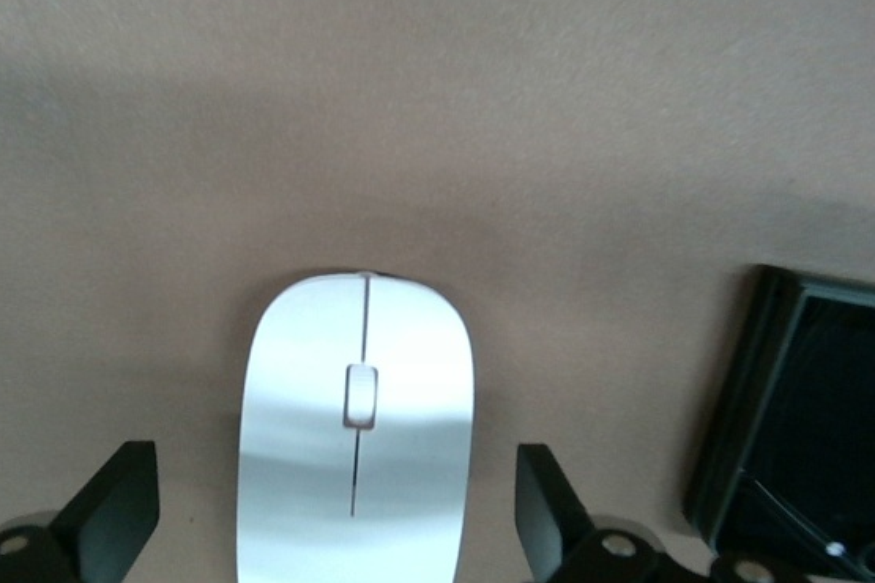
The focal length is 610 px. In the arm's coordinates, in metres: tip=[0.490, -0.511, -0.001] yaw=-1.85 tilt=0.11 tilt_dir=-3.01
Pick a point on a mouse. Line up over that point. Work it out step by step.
Mouse: pixel (357, 448)
Where the gripper would land: (337, 481)
Offset right in the image ≈ 0.006 m
Offset up in the image ≈ 0.020 m
Image right, in the arm's axes = (cos(yaw), sin(yaw)) = (cos(-1.85), sin(-1.85)) = (-0.276, -0.961)
Image up, in the arm's axes = (-sin(yaw), cos(yaw)) = (0.961, -0.276)
Move = offset right × image right + offset up × image up = 0.006 × (-0.276, -0.961) + 0.020 × (0.961, -0.276) = (0.018, -0.011) m
Goal = tip + move = (0.490, -0.511) + (0.018, -0.011) = (0.508, -0.522) m
Length of the move = √(0.018² + (-0.011)²) = 0.021 m
Lined up already (within 0.02 m)? 0.021 ≥ 0.02, so no
